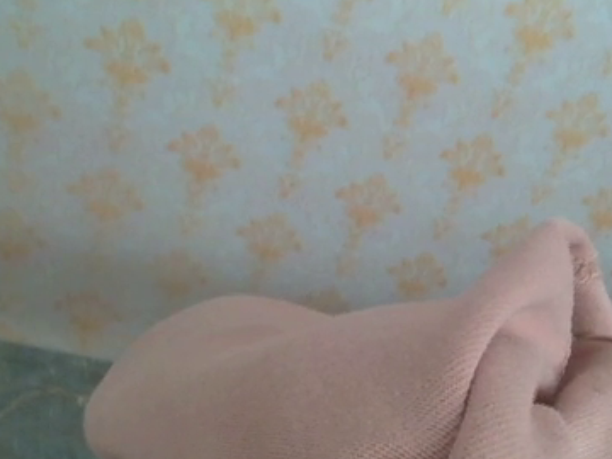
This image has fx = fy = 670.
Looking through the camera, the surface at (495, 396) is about 0.079 m away.
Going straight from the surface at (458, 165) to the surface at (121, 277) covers 0.318 m.
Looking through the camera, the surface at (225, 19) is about 0.513 m away.
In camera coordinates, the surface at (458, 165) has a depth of 0.569 m.
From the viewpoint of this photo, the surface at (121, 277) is 0.627 m away.
